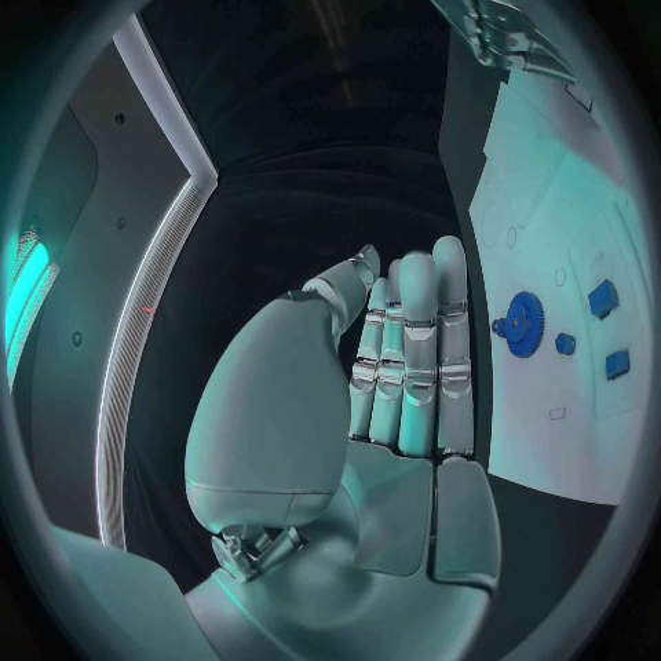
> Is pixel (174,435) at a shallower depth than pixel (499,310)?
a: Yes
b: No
b: No
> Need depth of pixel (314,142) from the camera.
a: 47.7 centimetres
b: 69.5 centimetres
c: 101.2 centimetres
c: 101.2 centimetres
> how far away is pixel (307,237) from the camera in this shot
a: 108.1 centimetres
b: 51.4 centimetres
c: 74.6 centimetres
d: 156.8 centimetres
c: 74.6 centimetres
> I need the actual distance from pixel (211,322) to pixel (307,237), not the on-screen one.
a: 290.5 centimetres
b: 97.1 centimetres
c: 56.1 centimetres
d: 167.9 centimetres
c: 56.1 centimetres
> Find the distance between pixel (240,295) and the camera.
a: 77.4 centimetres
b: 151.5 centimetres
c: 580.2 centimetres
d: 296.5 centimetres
a: 77.4 centimetres
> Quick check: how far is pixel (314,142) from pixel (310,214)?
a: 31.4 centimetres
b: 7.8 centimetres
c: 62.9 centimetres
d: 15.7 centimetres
c: 62.9 centimetres
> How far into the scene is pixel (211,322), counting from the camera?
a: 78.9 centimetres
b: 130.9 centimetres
a: 78.9 centimetres
